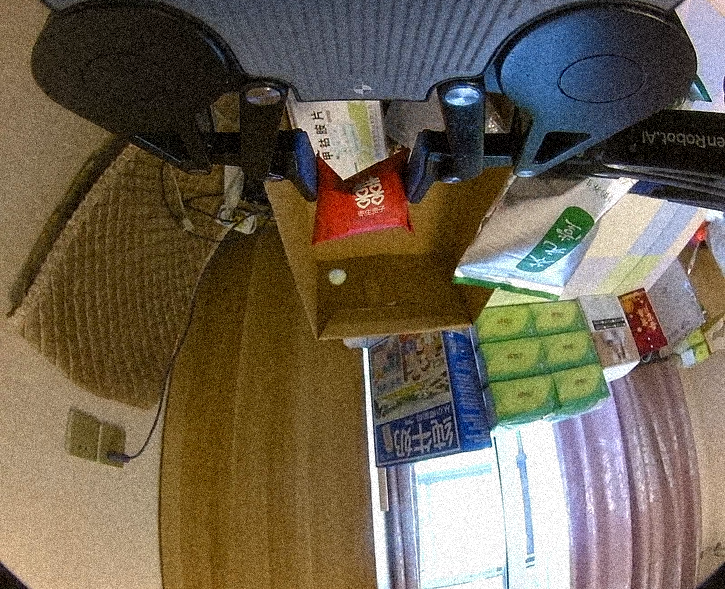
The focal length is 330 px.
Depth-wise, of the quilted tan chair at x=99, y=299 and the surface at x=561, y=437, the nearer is the quilted tan chair at x=99, y=299.
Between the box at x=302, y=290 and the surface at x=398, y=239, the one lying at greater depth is the surface at x=398, y=239.
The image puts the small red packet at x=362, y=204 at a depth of 13 centimetres.
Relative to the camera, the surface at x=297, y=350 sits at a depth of 79 centimetres.
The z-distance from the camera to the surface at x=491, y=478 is 142 centimetres.
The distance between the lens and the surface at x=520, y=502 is 130 centimetres.
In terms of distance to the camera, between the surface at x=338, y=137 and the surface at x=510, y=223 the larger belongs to the surface at x=338, y=137.
